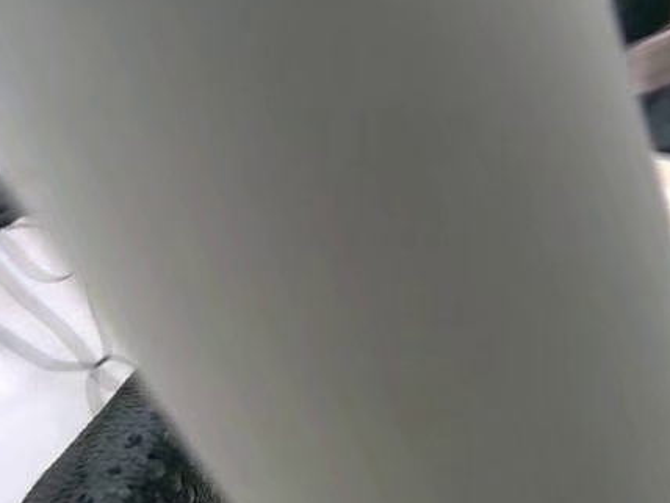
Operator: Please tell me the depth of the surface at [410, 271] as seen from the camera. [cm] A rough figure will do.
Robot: The distance between the lens and the surface at [410, 271] is 5 cm.
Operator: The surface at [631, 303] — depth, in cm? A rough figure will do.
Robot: The camera is separated from the surface at [631, 303] by 6 cm.
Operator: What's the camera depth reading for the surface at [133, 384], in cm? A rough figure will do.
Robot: The distance from the camera to the surface at [133, 384] is 8 cm.
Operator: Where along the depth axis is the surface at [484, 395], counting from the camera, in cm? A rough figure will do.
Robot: By my estimate, the surface at [484, 395] is 6 cm from the camera.
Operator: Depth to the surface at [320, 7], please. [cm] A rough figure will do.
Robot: The surface at [320, 7] is at a depth of 5 cm.
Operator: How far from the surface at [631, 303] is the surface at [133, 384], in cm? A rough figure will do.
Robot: Measured point to point, the surface at [133, 384] and the surface at [631, 303] are 6 cm apart.
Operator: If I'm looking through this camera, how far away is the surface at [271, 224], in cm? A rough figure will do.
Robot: The distance from the camera to the surface at [271, 224] is 5 cm.
